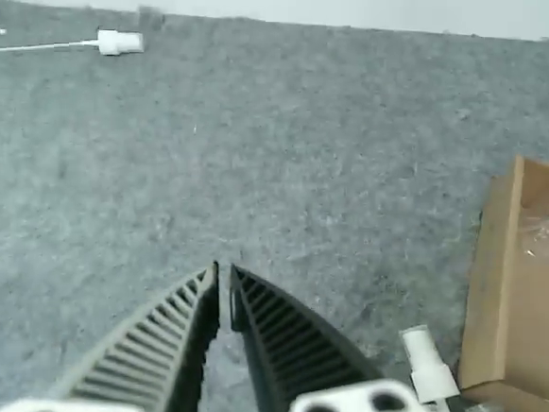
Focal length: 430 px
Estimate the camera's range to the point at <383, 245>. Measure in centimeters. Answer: approximately 29 centimeters
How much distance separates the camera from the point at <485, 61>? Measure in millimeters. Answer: approximately 367 millimeters
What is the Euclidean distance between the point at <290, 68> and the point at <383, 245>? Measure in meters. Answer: approximately 0.17 meters
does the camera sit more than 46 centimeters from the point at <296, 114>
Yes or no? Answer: no
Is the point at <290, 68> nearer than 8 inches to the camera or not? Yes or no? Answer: no
